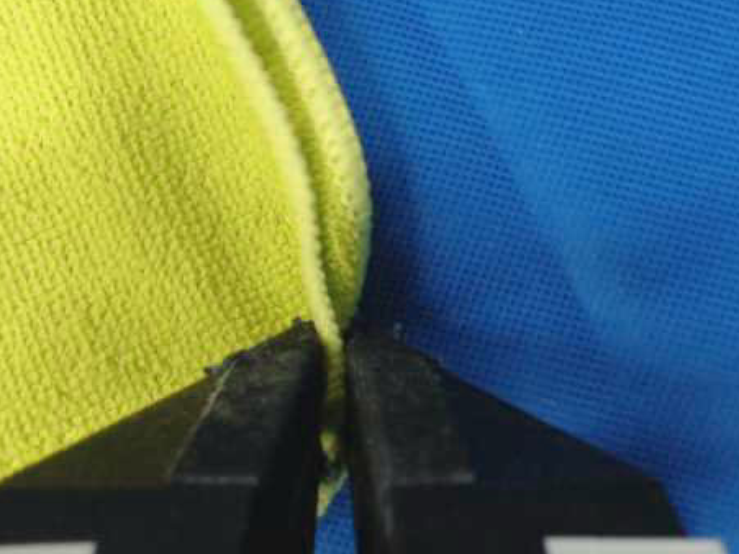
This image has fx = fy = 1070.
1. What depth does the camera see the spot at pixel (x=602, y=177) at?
6 inches.
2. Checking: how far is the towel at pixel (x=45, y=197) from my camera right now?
6 inches.
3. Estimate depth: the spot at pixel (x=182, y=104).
7 inches.
